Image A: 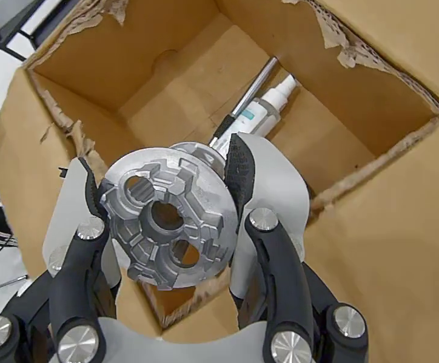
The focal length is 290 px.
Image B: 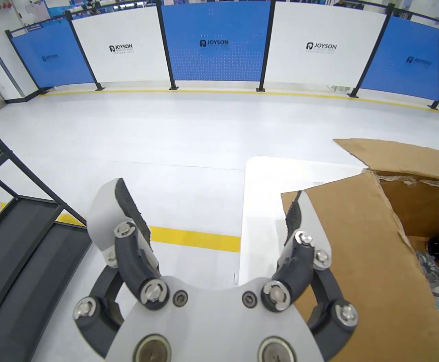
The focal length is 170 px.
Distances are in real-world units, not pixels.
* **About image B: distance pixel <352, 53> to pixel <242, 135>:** 2.126 meters
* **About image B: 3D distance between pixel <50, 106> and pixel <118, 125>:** 1.684 meters
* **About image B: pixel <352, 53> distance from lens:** 2.102 meters
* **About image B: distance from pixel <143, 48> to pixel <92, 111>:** 1.238 meters
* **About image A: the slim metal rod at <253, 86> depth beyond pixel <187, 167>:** 0.250 meters
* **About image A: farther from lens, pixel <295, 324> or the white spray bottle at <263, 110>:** The white spray bottle at <263, 110>
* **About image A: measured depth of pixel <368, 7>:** 0.190 meters
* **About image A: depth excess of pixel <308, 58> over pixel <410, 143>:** 0.100 meters
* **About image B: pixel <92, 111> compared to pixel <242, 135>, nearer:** Pixel <242, 135>
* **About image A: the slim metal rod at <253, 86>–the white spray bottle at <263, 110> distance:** 0.047 meters
